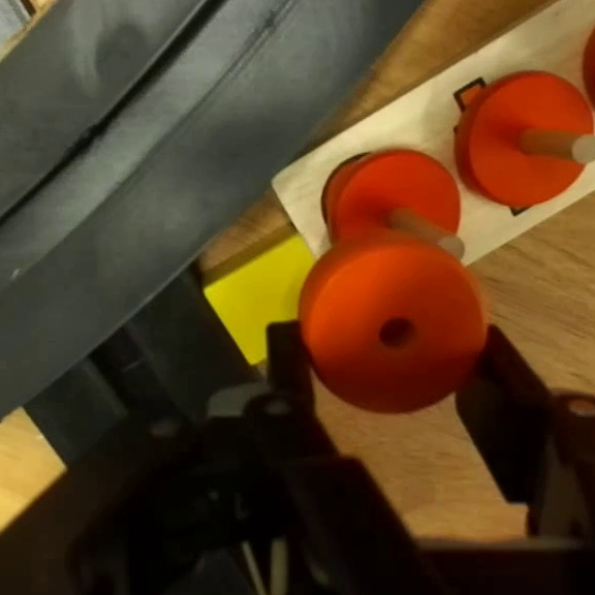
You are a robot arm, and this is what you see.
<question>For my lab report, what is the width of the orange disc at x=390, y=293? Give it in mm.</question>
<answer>37 millimetres</answer>
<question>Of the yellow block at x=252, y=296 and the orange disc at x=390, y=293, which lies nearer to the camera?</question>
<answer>the orange disc</answer>
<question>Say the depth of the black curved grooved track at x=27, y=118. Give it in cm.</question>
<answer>17.4 centimetres</answer>
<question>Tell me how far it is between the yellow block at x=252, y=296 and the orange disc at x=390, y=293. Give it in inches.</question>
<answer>2.8 inches</answer>
